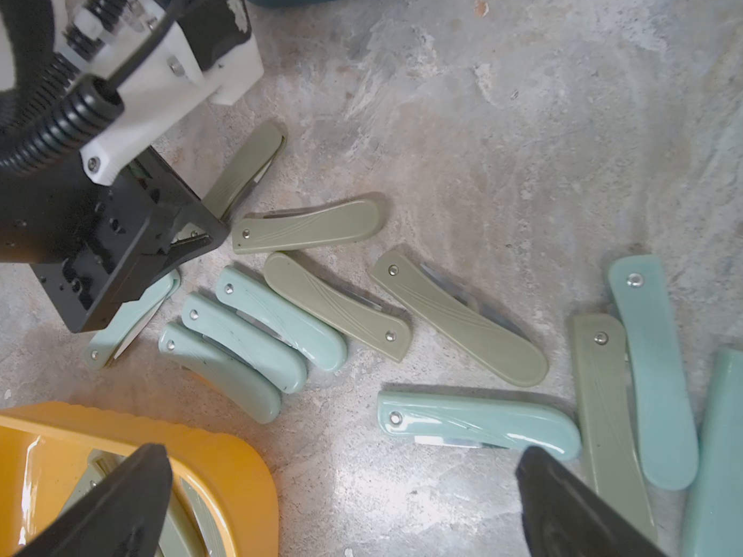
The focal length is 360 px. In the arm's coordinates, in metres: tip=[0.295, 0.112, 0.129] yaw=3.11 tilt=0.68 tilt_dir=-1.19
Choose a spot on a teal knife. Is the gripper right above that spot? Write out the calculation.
Teal knife: at (463, 421)
Going straight down, the gripper lands at: (406, 379)
Offset right in the image ≈ 0.030 m
Offset up in the image ≈ -0.016 m
Image right, in the arm's axes = (cos(yaw), sin(yaw)) = (cos(3.11), sin(3.11)) = (-1.000, 0.032)
Image up, in the arm's axes = (-sin(yaw), cos(yaw)) = (-0.032, -1.000)
Move = offset right × image right + offset up × image up = 0.030 × (-1.000, 0.032) + (-0.016) × (-0.032, -1.000) = (-0.029, 0.017) m
New position = tip + move = (0.295, 0.112) + (-0.029, 0.017) = (0.266, 0.129) m
Distance to move = √((-0.029)² + 0.017²) = 0.034 m
Lined up (within 0.02 m)? 0.034 ≥ 0.02, so no
